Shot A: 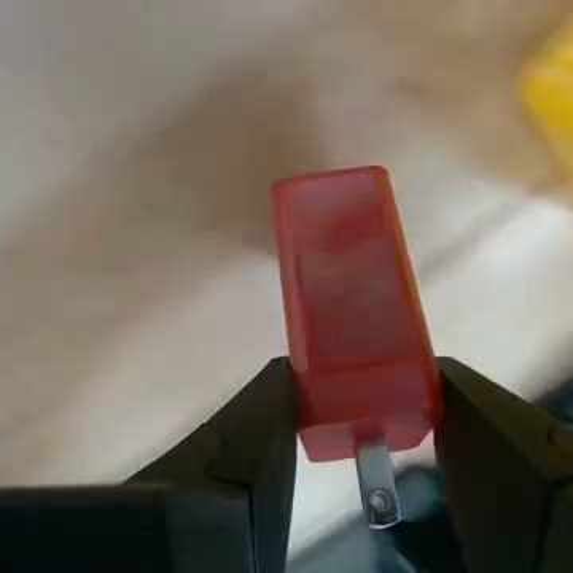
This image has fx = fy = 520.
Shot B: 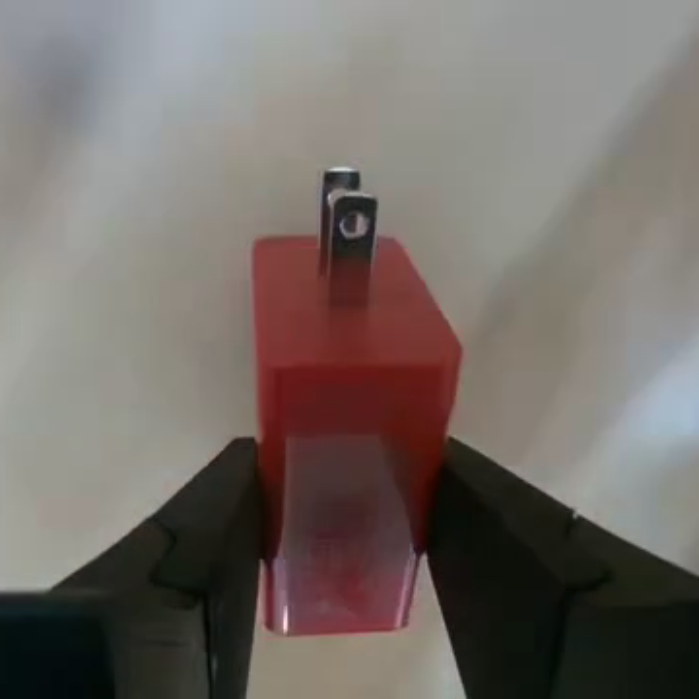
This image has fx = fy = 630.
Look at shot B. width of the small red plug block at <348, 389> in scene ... 27 mm
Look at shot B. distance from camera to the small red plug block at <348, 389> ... 84 mm
